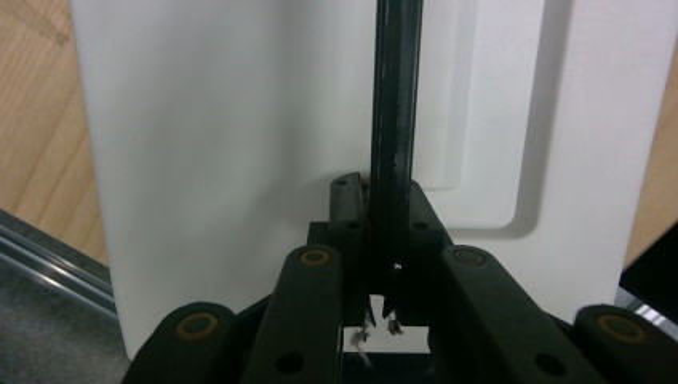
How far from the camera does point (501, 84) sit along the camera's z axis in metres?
0.140

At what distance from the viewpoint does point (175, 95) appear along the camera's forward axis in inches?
4.97

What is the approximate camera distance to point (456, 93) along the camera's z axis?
0.453 feet

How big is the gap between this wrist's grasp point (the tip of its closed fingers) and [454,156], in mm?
55

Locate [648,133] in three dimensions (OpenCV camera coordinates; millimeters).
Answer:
(134, -26, 150)

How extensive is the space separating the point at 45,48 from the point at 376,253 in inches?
5.92

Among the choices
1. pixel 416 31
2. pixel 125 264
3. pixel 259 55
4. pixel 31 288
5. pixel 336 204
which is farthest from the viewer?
pixel 31 288

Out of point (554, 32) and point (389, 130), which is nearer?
point (389, 130)

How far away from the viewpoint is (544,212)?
157mm

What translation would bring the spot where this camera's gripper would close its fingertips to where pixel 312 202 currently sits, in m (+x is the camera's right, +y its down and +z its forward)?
(-0.021, -0.003, 0.036)

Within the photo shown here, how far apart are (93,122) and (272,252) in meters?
0.090

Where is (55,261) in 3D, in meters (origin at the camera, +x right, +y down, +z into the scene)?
(-0.679, 0.165, 0.822)

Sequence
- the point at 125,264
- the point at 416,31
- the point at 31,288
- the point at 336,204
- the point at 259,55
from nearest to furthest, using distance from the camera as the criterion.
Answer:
the point at 416,31 → the point at 336,204 → the point at 259,55 → the point at 125,264 → the point at 31,288

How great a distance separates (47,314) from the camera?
2.836ft

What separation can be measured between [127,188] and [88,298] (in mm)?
929

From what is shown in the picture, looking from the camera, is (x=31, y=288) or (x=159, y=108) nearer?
(x=159, y=108)

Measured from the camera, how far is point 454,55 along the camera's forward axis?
0.138 m

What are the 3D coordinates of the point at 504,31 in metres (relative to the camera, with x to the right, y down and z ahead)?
(0.066, -0.064, 0.137)

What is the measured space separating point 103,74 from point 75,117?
0.101 ft

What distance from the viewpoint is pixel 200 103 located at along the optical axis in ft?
0.421

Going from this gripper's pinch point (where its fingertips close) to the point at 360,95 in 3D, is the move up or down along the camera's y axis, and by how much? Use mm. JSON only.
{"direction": "up", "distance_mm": 44}

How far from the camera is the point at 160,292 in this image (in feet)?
0.539

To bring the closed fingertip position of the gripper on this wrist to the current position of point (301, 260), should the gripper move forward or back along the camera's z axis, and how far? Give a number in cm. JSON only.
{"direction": "back", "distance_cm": 3.9}

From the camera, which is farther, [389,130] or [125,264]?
[125,264]

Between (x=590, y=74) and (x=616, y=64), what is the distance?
11mm

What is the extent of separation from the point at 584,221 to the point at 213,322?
0.169 m

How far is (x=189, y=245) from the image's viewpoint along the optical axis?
157mm
